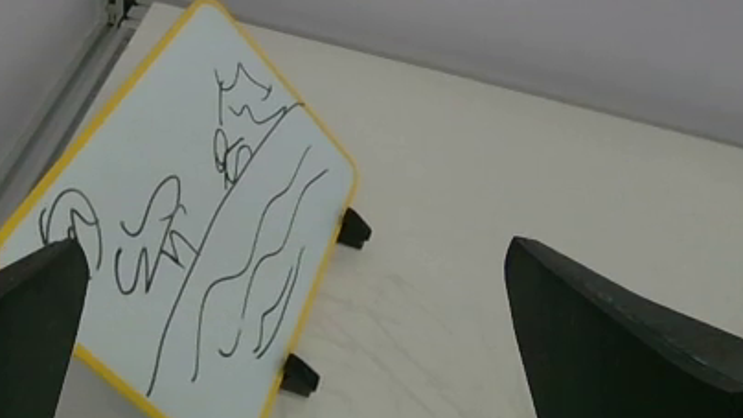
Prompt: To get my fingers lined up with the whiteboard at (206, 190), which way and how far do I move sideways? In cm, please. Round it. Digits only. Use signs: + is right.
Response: -7

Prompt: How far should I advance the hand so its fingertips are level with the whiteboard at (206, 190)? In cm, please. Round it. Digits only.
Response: 23

